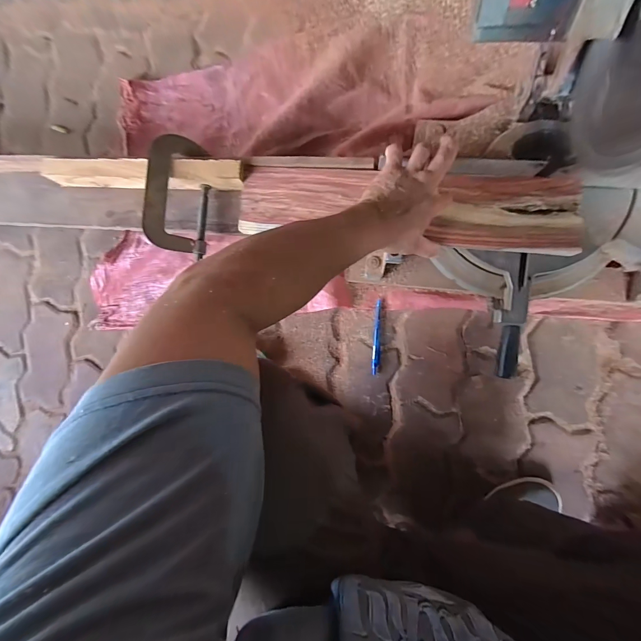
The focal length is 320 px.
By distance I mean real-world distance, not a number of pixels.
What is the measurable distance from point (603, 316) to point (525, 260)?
213 mm

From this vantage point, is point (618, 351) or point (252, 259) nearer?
point (252, 259)

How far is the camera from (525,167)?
1.376 feet

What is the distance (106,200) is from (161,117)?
24.4 cm

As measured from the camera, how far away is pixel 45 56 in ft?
2.349

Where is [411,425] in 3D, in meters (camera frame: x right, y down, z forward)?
(0.170, 0.196, 0.599)

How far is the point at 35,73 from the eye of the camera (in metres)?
0.717

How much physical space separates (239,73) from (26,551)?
2.561 ft

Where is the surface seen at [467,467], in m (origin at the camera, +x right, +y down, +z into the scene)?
(0.269, 0.268, 0.587)

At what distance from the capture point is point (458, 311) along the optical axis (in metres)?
0.580

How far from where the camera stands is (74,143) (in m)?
0.681

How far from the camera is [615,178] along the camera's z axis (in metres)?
0.443

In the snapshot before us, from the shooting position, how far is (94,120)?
2.275ft

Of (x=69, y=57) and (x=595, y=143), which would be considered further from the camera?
(x=69, y=57)

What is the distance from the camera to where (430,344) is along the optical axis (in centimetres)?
58.8

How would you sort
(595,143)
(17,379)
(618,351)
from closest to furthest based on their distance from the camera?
(595,143), (618,351), (17,379)

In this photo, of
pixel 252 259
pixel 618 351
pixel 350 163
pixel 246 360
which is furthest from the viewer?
pixel 618 351

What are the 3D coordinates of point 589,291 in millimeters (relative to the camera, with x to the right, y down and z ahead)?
(457, -49, 546)

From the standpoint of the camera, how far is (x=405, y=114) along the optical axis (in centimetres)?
57.4

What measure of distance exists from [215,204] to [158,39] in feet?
1.525

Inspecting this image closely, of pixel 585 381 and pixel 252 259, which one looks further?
pixel 585 381

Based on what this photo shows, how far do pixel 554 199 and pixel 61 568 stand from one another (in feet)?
1.906

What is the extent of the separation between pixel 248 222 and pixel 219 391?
1.248ft
